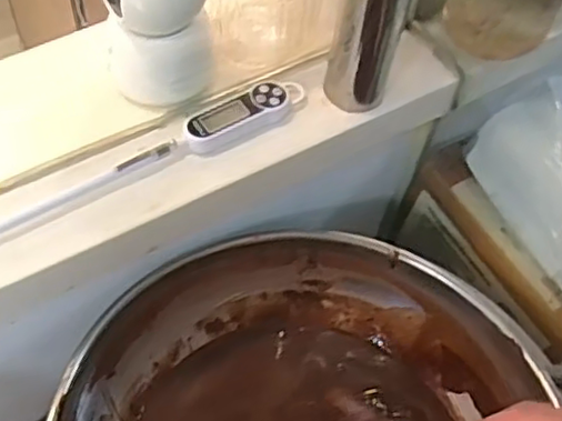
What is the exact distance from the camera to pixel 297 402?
1.850 feet

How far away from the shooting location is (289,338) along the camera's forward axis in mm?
596

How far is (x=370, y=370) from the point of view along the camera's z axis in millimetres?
593

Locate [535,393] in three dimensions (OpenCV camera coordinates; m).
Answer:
(0.181, 0.132, 0.516)

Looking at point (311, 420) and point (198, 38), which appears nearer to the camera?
point (198, 38)

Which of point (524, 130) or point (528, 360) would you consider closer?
point (528, 360)

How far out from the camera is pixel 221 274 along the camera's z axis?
22.59 inches

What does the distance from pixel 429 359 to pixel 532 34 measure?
0.852ft

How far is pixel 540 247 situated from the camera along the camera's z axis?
1.974 feet

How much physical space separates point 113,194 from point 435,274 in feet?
0.844

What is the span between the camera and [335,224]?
2.393 feet

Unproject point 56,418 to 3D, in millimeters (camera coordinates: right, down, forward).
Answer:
(-153, 141, 456)

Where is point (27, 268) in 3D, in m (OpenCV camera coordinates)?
(-0.164, 0.037, 0.438)

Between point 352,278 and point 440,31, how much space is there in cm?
20.3

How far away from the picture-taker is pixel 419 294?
570mm

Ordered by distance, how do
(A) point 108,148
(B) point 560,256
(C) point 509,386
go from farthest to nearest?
(B) point 560,256 > (C) point 509,386 > (A) point 108,148

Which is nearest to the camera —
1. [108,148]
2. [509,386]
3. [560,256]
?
[108,148]

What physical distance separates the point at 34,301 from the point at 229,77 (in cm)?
23.1

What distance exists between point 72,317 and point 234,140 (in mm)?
222

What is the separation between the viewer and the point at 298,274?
588mm

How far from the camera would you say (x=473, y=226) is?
0.622m

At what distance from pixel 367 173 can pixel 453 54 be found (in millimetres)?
140

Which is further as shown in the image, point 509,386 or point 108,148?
point 509,386
